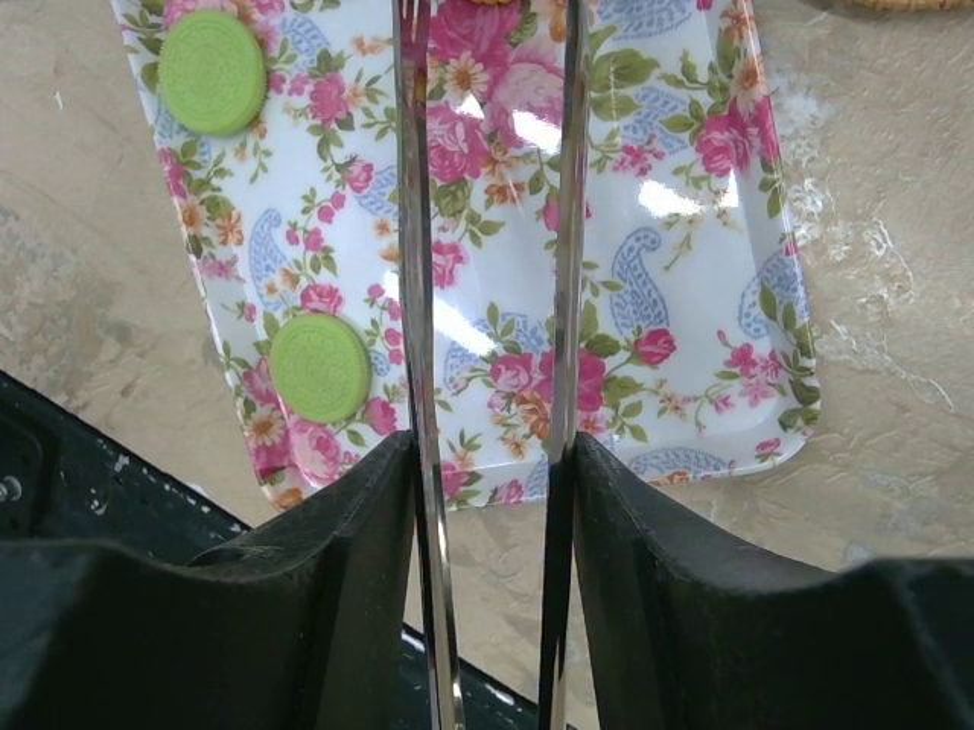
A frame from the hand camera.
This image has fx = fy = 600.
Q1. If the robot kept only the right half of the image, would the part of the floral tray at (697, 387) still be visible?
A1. yes

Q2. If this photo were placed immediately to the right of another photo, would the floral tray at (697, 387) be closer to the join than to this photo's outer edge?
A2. no

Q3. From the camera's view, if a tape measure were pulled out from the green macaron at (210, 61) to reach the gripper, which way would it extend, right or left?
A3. right

